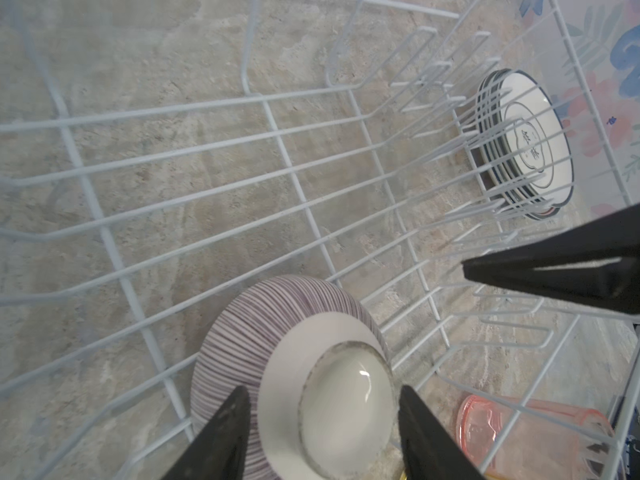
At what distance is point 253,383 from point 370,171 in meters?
0.201

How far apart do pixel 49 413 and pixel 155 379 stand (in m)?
0.043

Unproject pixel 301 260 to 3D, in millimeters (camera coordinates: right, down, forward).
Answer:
(-14, 15, 205)

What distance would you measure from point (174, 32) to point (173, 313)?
0.593ft

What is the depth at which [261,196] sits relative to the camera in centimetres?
19.9

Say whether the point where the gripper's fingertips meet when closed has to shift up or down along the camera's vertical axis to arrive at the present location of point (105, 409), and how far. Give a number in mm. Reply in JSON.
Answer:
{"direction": "down", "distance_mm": 28}

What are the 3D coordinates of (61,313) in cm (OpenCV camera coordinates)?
(-13.1, 3.5, 13.7)

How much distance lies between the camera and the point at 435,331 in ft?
0.846

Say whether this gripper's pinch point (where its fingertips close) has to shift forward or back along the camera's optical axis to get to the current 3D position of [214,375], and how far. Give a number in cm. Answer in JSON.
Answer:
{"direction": "forward", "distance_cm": 2.8}

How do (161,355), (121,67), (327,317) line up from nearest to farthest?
(327,317) → (161,355) → (121,67)

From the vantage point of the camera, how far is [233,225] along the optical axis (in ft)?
0.609

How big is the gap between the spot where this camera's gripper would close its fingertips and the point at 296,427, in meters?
0.015

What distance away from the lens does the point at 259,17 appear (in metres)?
0.230

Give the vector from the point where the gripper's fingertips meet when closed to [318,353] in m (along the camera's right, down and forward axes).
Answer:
(-0.001, -0.009, 0.016)

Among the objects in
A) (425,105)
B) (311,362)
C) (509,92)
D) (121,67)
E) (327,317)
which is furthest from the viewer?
(509,92)

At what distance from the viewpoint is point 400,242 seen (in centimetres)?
25.8

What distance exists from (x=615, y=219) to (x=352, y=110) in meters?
0.211

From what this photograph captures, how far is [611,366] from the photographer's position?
1.418 ft

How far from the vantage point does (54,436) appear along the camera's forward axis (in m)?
0.127

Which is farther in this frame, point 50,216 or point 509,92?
point 509,92

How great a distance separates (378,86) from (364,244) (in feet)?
0.539

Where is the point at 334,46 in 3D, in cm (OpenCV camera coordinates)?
(1.5, -17.6, 26.5)

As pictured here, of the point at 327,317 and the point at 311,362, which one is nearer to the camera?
the point at 311,362

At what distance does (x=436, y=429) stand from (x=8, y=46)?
0.845 ft

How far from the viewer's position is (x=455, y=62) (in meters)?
0.373

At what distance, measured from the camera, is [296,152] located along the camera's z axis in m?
0.222

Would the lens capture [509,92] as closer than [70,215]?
No
